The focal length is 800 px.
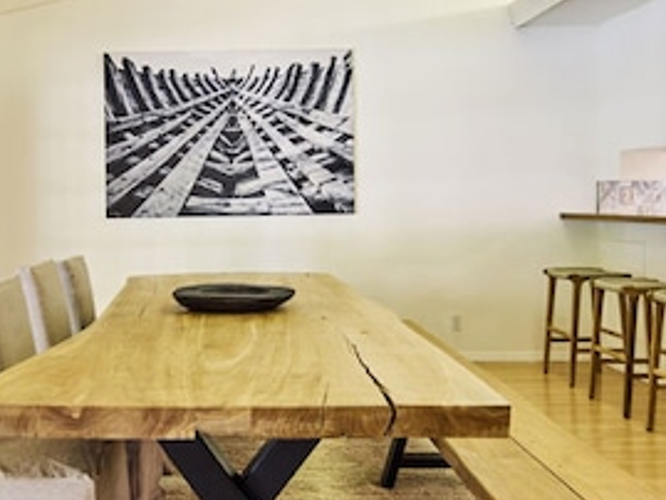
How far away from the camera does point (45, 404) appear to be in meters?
1.53

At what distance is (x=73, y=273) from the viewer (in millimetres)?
3293

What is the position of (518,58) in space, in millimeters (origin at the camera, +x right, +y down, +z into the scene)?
(1203, -1290, 5479)

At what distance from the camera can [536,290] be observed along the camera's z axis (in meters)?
5.63

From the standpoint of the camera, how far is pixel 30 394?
5.22 feet

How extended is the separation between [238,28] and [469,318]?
2443 millimetres

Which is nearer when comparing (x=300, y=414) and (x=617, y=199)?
(x=300, y=414)

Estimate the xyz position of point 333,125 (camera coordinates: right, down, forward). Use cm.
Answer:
(-2, -84, 533)

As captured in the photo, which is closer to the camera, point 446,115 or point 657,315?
point 657,315

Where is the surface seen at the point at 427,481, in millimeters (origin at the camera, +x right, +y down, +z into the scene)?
(336, 882, 3353)

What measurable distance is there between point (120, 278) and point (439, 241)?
2.14m

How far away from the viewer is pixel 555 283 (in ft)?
17.9

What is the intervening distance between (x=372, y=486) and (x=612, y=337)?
2.75m

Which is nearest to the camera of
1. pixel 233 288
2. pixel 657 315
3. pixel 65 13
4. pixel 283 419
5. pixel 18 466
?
pixel 283 419

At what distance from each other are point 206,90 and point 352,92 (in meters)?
0.97

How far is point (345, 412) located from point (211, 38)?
13.3ft

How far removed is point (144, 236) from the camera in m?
5.24

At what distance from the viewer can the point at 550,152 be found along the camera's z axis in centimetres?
555

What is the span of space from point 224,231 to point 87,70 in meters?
1.42

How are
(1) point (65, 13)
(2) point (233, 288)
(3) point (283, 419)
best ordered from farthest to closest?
1. (1) point (65, 13)
2. (2) point (233, 288)
3. (3) point (283, 419)

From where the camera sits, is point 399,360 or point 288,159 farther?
point 288,159

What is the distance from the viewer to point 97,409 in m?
1.54

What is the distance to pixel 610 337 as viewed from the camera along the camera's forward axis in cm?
552
